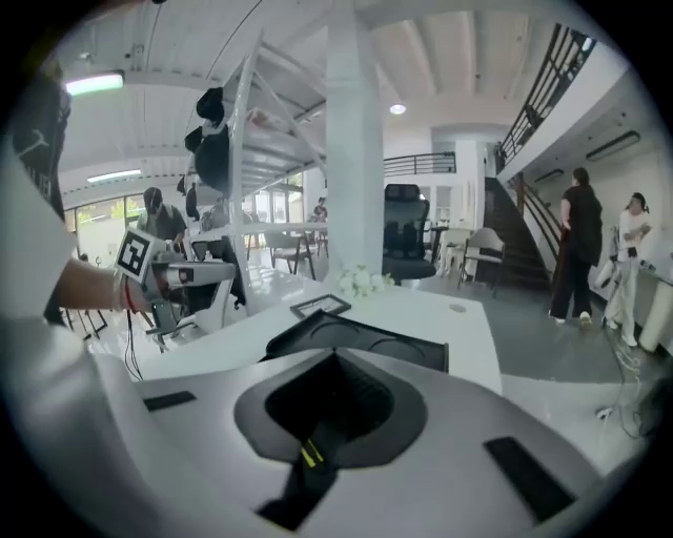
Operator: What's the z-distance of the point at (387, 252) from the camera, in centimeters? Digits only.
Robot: 158.6
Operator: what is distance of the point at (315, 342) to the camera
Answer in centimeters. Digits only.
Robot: 23.4
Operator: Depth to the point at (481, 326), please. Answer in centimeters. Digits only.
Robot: 33.9
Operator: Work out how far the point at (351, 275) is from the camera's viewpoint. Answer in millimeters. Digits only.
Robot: 556
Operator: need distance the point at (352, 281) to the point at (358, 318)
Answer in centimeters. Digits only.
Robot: 15.9
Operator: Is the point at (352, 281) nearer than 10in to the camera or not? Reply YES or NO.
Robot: NO.
